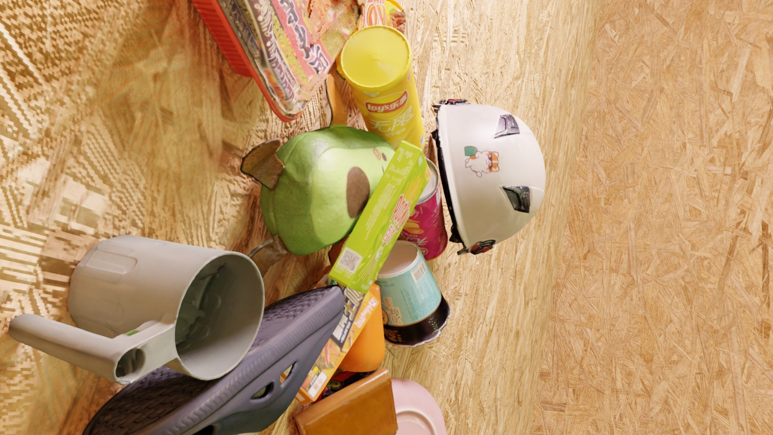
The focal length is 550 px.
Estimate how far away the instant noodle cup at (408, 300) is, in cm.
77.2
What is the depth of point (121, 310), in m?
0.321
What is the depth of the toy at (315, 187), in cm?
56.5
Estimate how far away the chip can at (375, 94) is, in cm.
63.4
